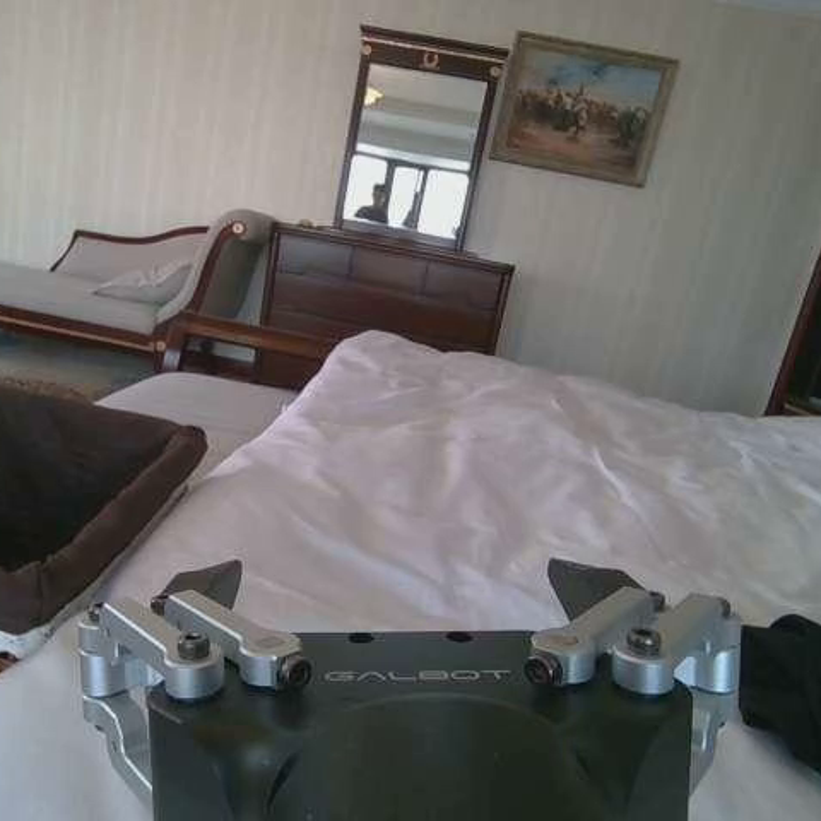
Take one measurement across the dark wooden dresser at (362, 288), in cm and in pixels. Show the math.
Physical size ≈ 112.9 cm
Opposite edges: (268, 274), (503, 310)
Size in the image = √((503 − 268)² + (310 − 274)²) = 238 px
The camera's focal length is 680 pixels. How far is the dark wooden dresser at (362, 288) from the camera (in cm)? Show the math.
Distance from the camera = focal length × physical size / size in the image = 680 × 112.9 / 238 = 322.6 cm
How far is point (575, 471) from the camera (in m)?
0.873
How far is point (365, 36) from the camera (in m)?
3.327
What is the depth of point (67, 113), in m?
3.592
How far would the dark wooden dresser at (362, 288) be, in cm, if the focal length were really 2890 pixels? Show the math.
Distance from the camera = focal length × physical size / size in the image = 2890 × 112.9 / 238 = 1370.9 cm
